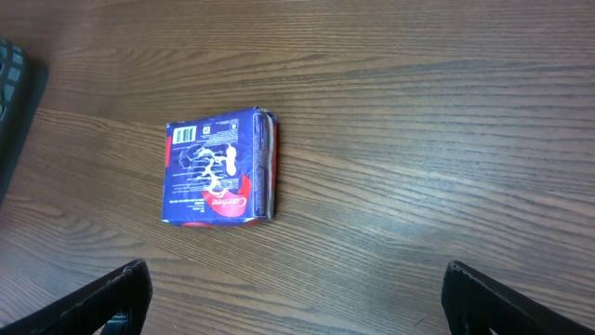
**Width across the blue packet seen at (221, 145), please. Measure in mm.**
127 millimeters

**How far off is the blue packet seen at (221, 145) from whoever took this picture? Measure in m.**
0.320 meters

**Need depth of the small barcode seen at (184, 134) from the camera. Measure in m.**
0.344 meters

